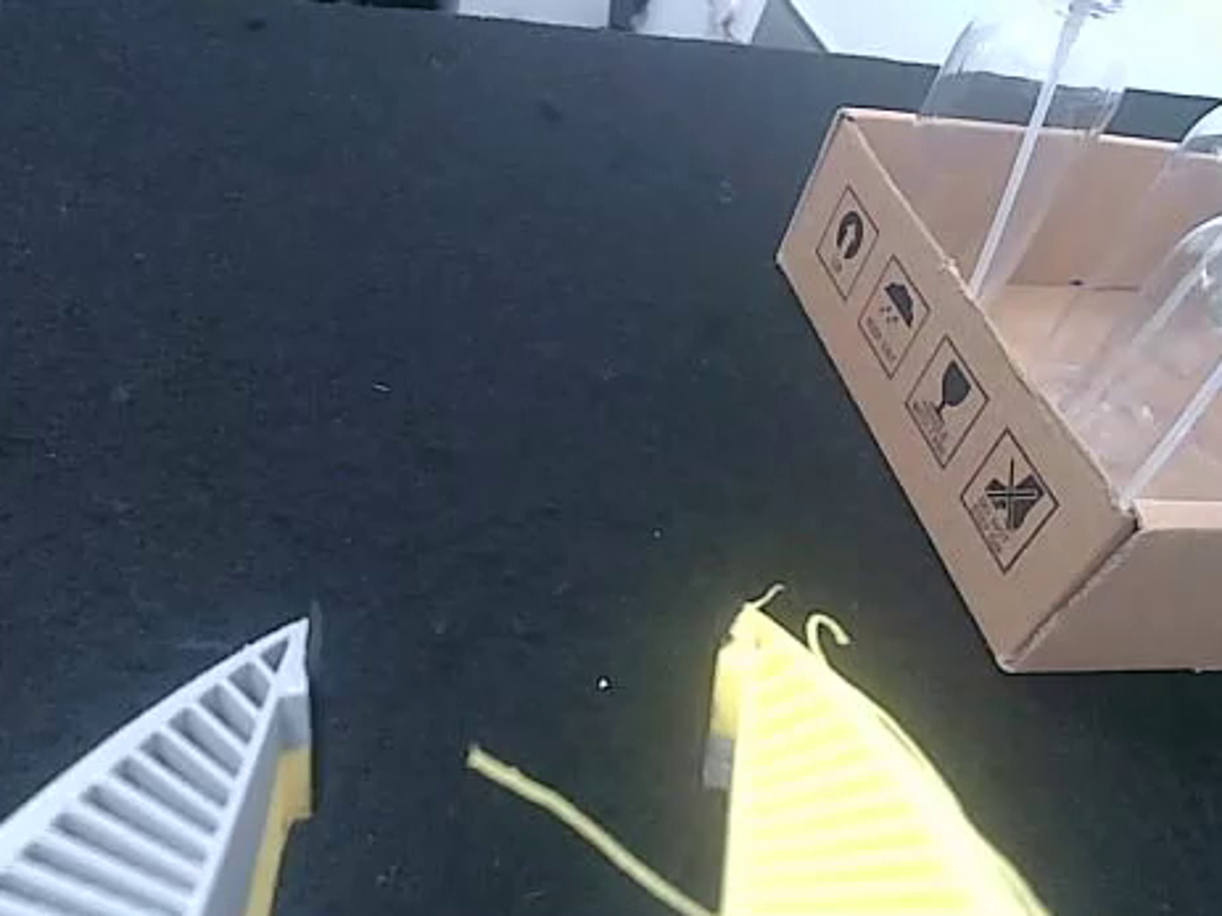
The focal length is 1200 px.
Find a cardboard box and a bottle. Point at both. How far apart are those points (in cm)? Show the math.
Cardboard box: at (1078, 582), depth ≈ 23.9 cm
Bottle: at (1038, 67), depth ≈ 31.1 cm
Gap in the image plane ≈ 12.6 cm
Depth gap = 31.1 - 23.9 = 7.2 cm
Total distance = sqrt(gap in the image plane^2 + depth gap^2) = sqrt(12.6^2 + 7.2^2) = 14.5 cm
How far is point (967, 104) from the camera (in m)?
0.323
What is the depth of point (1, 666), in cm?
22.2
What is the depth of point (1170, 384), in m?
0.284
